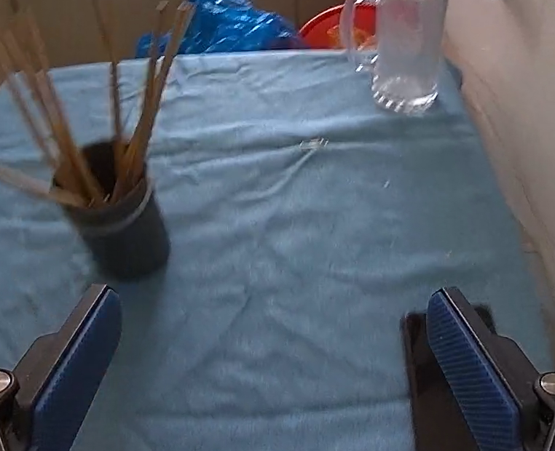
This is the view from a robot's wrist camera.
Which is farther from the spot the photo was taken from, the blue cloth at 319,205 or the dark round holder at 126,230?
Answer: blue cloth
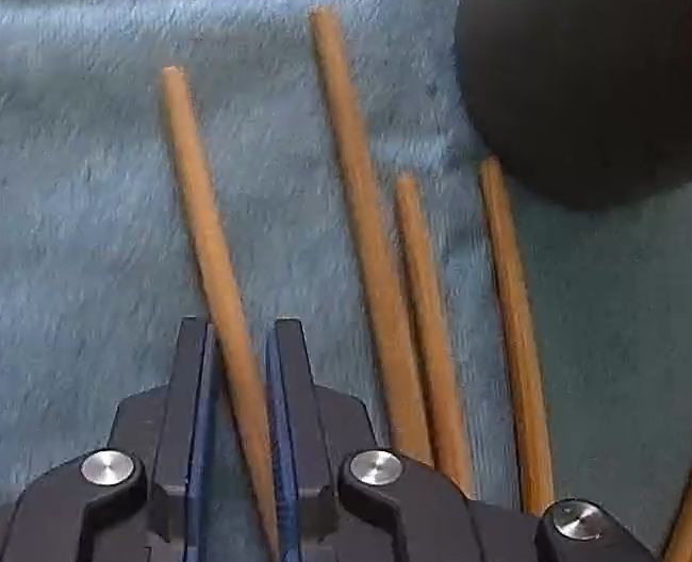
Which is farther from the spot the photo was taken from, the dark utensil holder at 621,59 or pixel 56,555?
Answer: dark utensil holder at 621,59
